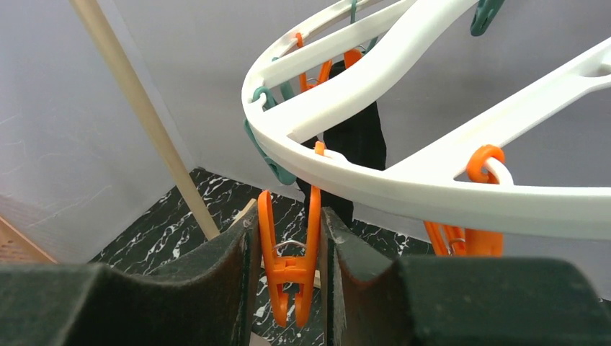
Find the distance between the orange clothespin @ (292, 270) and the camera.
About 5.1 inches from the camera.
